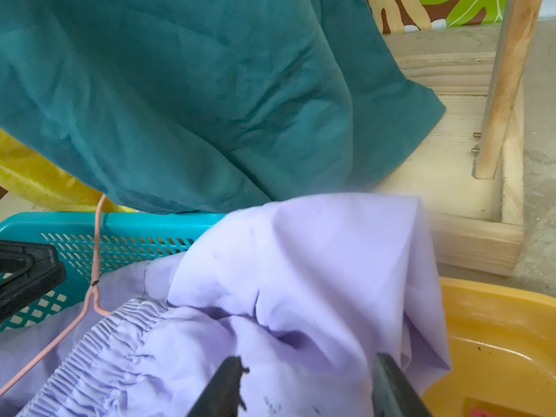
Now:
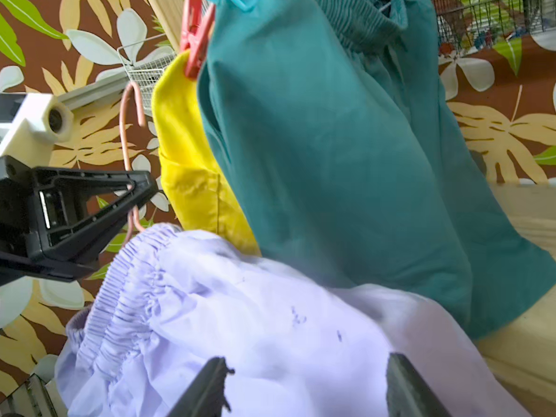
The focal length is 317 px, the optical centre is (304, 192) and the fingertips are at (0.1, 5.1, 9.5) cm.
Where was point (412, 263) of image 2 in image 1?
[271, 88]
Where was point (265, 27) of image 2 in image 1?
out of view
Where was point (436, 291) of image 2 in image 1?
[308, 129]
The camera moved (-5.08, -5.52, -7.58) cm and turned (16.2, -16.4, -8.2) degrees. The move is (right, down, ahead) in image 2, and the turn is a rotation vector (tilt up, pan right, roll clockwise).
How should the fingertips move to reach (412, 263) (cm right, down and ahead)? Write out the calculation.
Match in image 1: (271, 88)
Lens distortion: small, but non-square pixels can throw off triangulation
Estimated depth ≈ 25.8 cm
Right of the camera ≈ 8.8 cm
Down from the camera ≈ 5.4 cm
From the fingertips = (right, down, depth) − fingertips = (8.8, 5.4, 25.8) − (0.1, 5.1, 9.5) = (8.7, 0.3, 16.3) cm
Is that point where the fingertips would close? no
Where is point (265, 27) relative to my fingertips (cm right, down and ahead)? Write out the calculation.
Match in image 1: out of view, so can't triangulate
Estimated depth ≈ 16.5 cm
Right of the camera ≈ -2.0 cm
Down from the camera ≈ -8.0 cm
From the fingertips = (right, down, depth) − fingertips = (-2.0, -8.0, 16.5) − (0.1, 5.1, 9.5) = (-2.1, -13.1, 7.0) cm
Is that point where the fingertips would close? no
